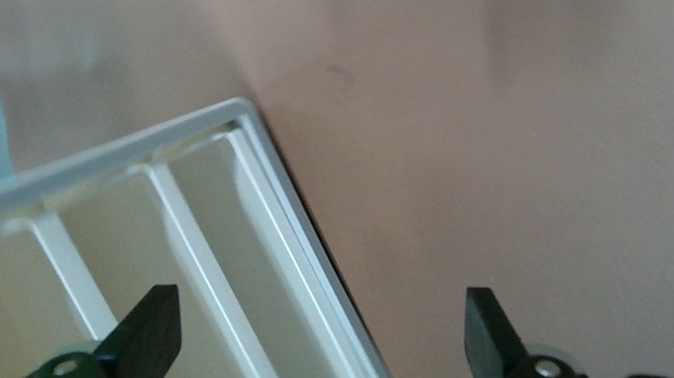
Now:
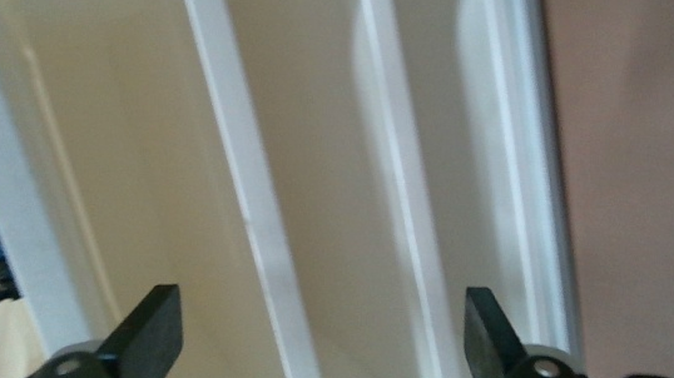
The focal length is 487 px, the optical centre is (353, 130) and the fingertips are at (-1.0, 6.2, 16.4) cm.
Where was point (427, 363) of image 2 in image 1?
out of view
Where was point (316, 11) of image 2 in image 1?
[132, 217]
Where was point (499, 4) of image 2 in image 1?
[257, 172]
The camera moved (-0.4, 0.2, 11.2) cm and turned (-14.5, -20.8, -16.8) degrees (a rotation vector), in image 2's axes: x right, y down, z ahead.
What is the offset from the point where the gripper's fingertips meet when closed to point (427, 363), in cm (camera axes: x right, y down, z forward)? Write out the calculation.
In image 1: out of view, so can't triangulate
Estimated depth ≈ 22.6 cm
Right of the camera = (x - centre x) · depth / focal length = (427 - 353) · 22.6 / 487 = 3.4 cm
Down from the camera = (y - centre y) · depth / focal length = (363 - 130) · 22.6 / 487 = 10.8 cm
Offset = (right, down, depth) - fingertips = (3.4, 10.8, 22.6) - (-1.0, 6.2, 16.4) = (4.4, 4.6, 6.2) cm
If I closed now, would that point be between the fingertips? no
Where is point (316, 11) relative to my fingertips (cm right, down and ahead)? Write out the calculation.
In image 1: (132, 217)
Lens distortion: small
Without the rotation = (132, 217) rotated by (14.5, 20.8, 16.8) degrees = (324, 54)
Disparity in y = 54 - 11 = 43 px
Pixels from centre = 54 - 130 = -76 px
Depth = (focal length · move down - pixels from centre · move ahead) / disparity = (487 · 0.2 - (-76) · 11.2) / 43 = (97.4 - (-851.2)) / 43 = 948.6 / 43 = 22.1 cm
Right of the camera = (x - centre x) · depth / focal length = (316 - 353) · 22.1 / 487 = -1.7 cm
Down from the camera = (y - centre y) · depth / focal length = (11 - 130) · 22.1 / 487 = -5.4 cm
Offset = (right, down, depth) - fingertips = (-1.7, -5.4, 22.1) - (-1.0, 6.2, 16.4) = (-0.7, -11.6, 5.7) cm
If I closed now, would that point be between the fingertips? no
